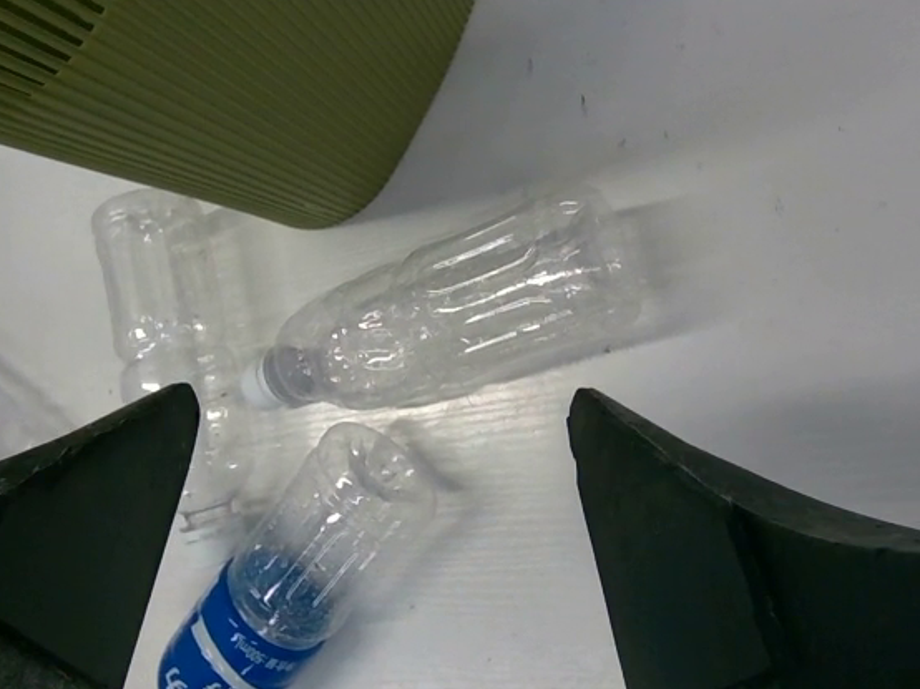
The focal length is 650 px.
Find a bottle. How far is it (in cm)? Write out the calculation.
Position in the image: (359, 498)
Endpoints: (236, 548), (337, 626)
Apparent size = sqrt((337 - 236)^2 + (626 - 548)^2) = 128 px
True size ≈ 6.3 cm
Depth = focal length * true size / apparent size = 650 * 6.3 / 128 = 32.0 cm
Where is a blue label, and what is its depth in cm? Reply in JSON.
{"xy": [221, 673], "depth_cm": 30.1}
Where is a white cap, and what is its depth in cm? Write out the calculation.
Position in the image: (254, 389)
Endpoints: (249, 366), (269, 409)
Apparent size = sqrt((269 - 249)^2 + (409 - 366)^2) = 47 px
True size ≈ 2.7 cm
Depth = focal length * true size / apparent size = 650 * 2.7 / 47 = 37.3 cm
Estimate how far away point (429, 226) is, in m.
0.348
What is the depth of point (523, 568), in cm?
30.8
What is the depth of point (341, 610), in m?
0.308
